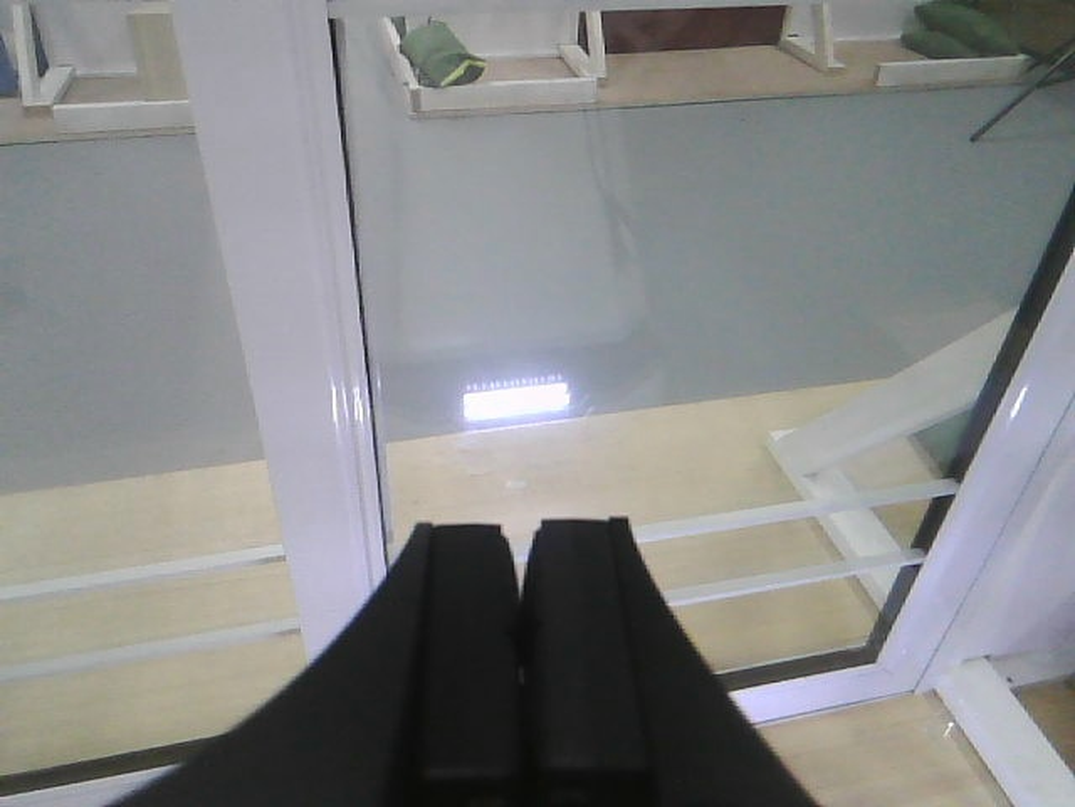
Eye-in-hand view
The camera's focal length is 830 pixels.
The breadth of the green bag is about 4 centimetres.
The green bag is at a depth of 49 centimetres.
